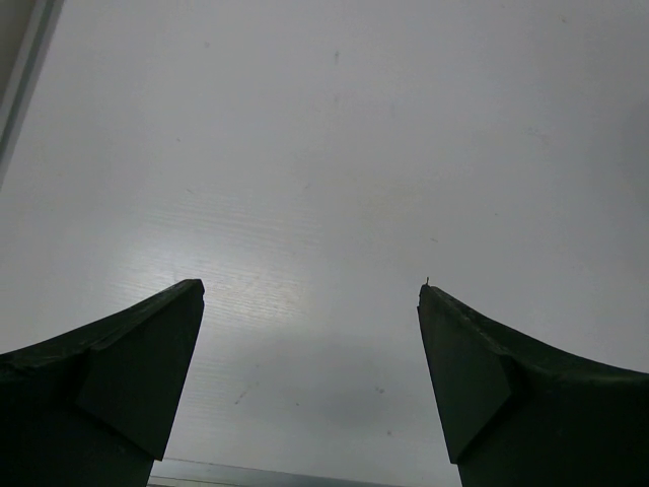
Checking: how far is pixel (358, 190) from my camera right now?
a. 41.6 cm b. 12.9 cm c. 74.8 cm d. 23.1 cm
a

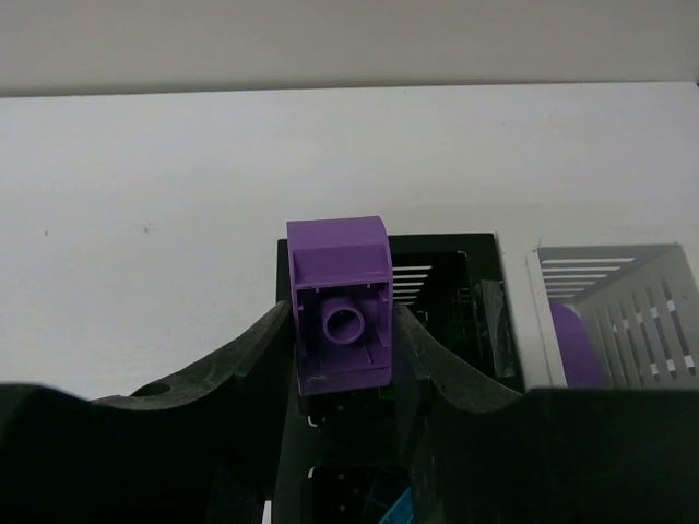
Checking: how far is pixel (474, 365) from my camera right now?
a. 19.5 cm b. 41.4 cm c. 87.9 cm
a

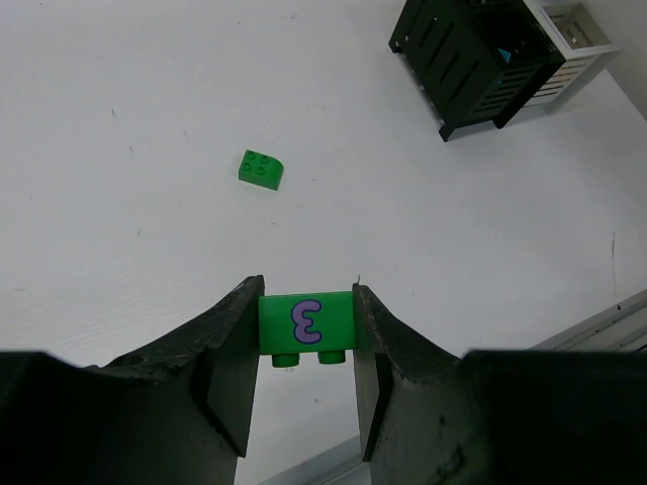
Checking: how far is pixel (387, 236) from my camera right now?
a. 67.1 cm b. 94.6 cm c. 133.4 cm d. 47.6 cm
d

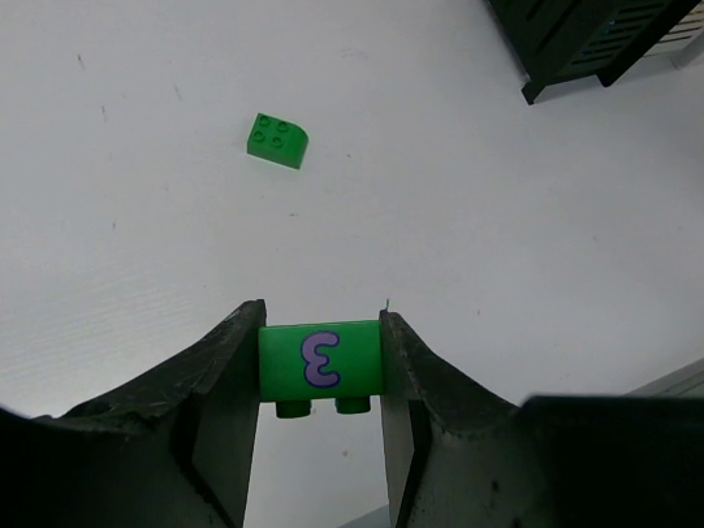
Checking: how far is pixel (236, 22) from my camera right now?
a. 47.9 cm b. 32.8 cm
a

